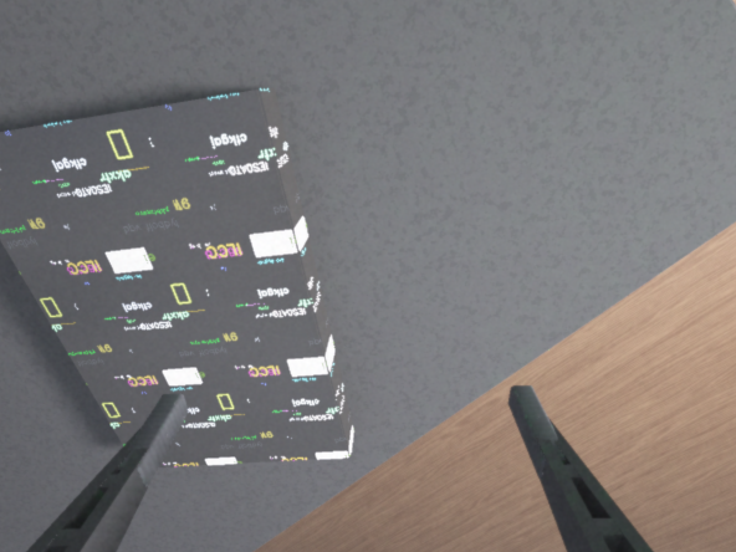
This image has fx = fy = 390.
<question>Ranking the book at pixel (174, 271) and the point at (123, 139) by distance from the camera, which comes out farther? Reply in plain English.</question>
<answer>Comparing how far the book at pixel (174, 271) and the point at (123, 139) are from the camera, the farther is the book at pixel (174, 271).</answer>
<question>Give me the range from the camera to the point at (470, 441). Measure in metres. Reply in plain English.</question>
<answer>The range from the camera to the point at (470, 441) is 1.337 meters.</answer>
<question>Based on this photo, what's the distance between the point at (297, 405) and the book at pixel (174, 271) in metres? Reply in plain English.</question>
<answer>The distance of the point at (297, 405) from the book at pixel (174, 271) is about 0.105 meters.</answer>
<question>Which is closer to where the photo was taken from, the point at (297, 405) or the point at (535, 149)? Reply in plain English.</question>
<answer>Comparing the point at (297, 405) with the point at (535, 149), the nearer to the camera is the point at (535, 149).</answer>
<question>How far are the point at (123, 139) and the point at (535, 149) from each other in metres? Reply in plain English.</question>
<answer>Going straight from the point at (123, 139) to the point at (535, 149) covers 0.186 meters.</answer>
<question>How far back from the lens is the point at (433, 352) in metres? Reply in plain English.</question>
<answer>From the lens, the point at (433, 352) is about 0.241 meters away.</answer>
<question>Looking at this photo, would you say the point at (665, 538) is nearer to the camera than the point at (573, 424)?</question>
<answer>No</answer>
